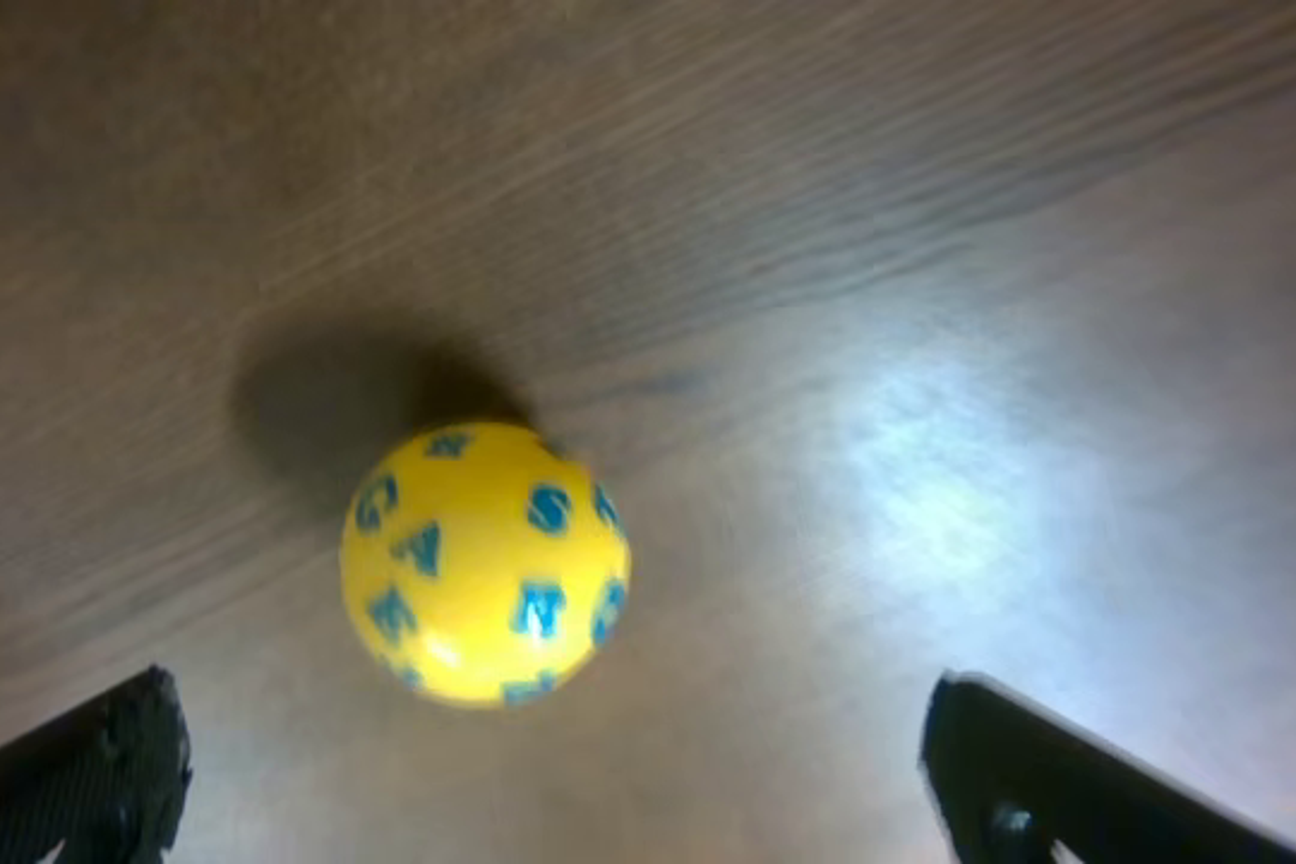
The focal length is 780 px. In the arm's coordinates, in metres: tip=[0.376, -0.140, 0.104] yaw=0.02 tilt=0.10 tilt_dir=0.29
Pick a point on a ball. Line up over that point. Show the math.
Ball: pixel (483, 536)
Going straight down, the gripper lands at: (528, 466)
Gap right in the image ≈ -0.009 m
Gap up in the image ≈ -0.010 m
Image right, in the arm's axes = (cos(yaw), sin(yaw)) = (cos(0.02), sin(0.02)) = (1.000, 0.020)
Image up, in the arm's axes = (-sin(yaw), cos(yaw)) = (-0.020, 1.000)
Move = gap right × image right + gap up × image up = -0.009 × (1.000, 0.020) + (-0.010) × (-0.020, 1.000) = (-0.009, -0.010) m
New position = tip + move = (0.376, -0.140) + (-0.009, -0.010) = (0.367, -0.150) m
Distance to move = √((-0.009)² + (-0.010)²) = 0.013 m
Lined up before the move (within 0.02 m)? 0.013 < 0.02, so yes
